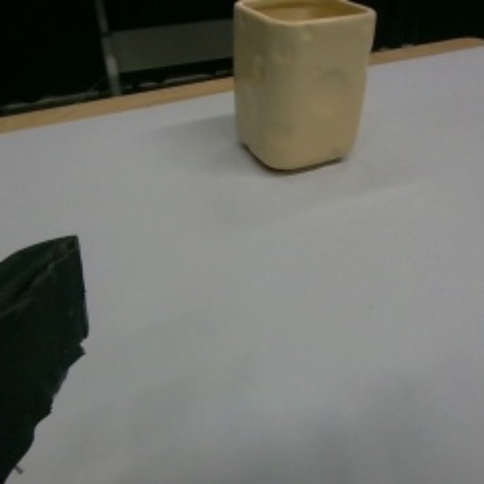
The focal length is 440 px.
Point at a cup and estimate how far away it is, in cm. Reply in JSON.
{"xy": [305, 81], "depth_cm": 29.8}
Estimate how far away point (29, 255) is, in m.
0.080
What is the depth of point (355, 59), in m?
0.304
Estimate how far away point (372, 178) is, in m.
0.340
